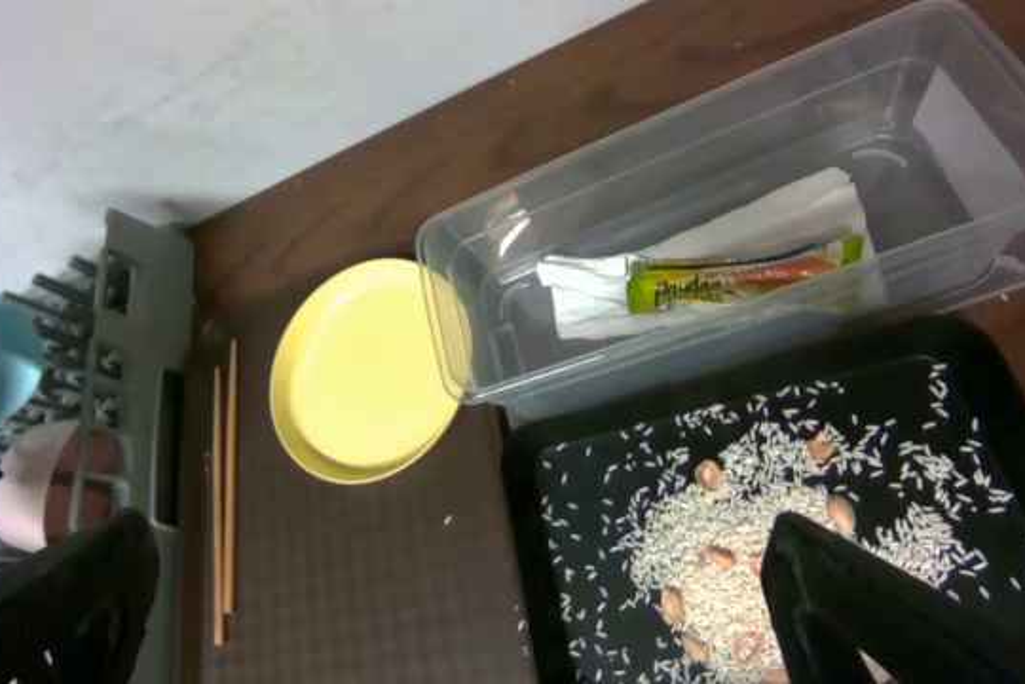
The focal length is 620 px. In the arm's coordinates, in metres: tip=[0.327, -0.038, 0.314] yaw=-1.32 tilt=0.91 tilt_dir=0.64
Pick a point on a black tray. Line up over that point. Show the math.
Black tray: pixel (944, 341)
Where the gripper would land: (689, 588)
Error right in the image ≈ 0.151 m
Error up in the image ≈ 0.127 m
Image right, in the arm's axes = (cos(yaw), sin(yaw)) = (cos(-1.32), sin(-1.32)) = (0.248, -0.969)
Image up, in the arm's axes = (-sin(yaw), cos(yaw)) = (0.969, 0.248)
Move = error right × image right + error up × image up = 0.151 × (0.248, -0.969) + 0.127 × (0.969, 0.248) = (0.161, -0.115) m
New position = tip + move = (0.327, -0.038) + (0.161, -0.115) = (0.488, -0.153) m
Length of the move = √(0.161² + (-0.115)²) = 0.198 m
Lined up already (within 0.02 m)? 0.198 ≥ 0.02, so no
